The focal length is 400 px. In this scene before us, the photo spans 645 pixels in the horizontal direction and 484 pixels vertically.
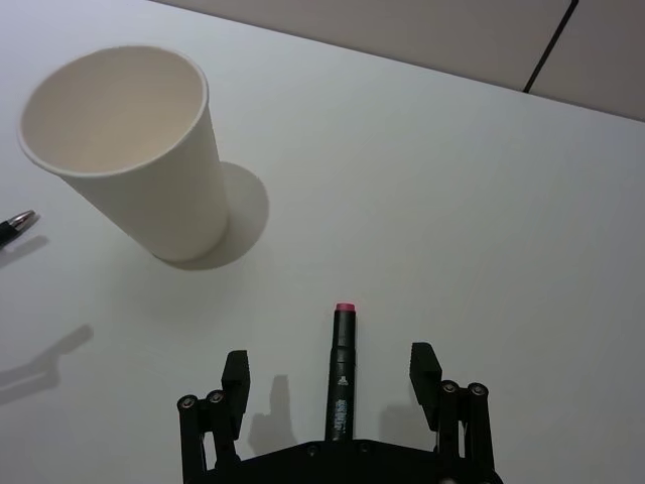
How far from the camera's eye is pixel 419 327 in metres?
0.25

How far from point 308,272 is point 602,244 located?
0.21m

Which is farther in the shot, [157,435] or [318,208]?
[318,208]

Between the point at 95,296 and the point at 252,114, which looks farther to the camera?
the point at 252,114

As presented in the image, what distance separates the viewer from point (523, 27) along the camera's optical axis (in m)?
0.30

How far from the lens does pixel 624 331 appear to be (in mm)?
253

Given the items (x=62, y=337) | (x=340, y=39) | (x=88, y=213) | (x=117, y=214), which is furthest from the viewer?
(x=340, y=39)

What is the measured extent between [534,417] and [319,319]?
5.47 inches

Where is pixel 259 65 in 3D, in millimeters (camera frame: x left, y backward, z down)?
(57, -369, -165)

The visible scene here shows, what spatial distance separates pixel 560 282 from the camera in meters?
0.27

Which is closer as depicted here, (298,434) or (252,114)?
(298,434)

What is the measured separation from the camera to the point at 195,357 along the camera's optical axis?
0.24 metres

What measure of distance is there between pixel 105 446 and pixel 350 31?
1.229 feet

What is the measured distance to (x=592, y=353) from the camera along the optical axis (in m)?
0.25

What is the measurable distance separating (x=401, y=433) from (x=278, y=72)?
311 millimetres

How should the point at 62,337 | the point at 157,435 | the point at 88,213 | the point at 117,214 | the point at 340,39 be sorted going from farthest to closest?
the point at 340,39, the point at 88,213, the point at 62,337, the point at 157,435, the point at 117,214

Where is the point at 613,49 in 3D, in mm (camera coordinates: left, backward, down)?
(-218, -293, -143)

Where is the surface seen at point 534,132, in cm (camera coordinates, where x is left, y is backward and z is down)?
(-17.8, -32.8, -9.1)

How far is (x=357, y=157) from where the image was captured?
314 mm

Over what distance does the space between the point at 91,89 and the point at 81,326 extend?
0.14 metres

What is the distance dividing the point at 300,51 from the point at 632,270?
0.33 metres

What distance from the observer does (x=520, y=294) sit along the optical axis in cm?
26.4

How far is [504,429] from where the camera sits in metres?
0.23
